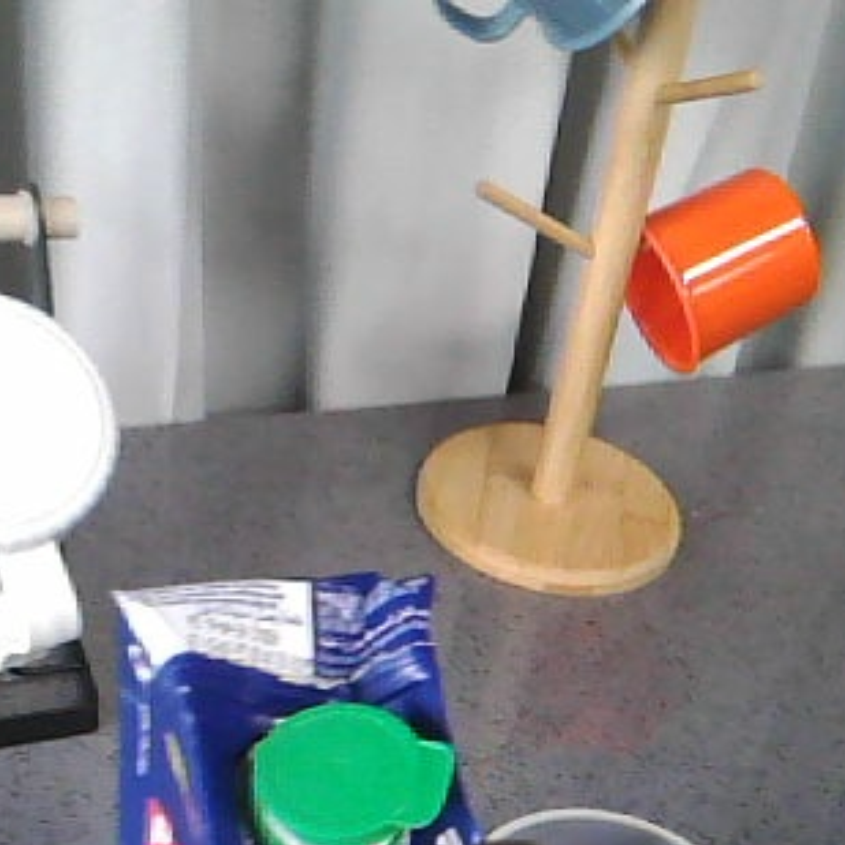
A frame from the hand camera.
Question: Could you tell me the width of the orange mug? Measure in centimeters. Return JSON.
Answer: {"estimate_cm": 8.6}

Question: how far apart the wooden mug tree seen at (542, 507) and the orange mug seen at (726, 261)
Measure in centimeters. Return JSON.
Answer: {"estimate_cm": 14.4}

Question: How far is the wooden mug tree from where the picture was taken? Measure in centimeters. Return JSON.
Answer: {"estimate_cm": 64.6}

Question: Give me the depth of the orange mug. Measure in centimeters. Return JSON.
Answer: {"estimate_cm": 57.4}

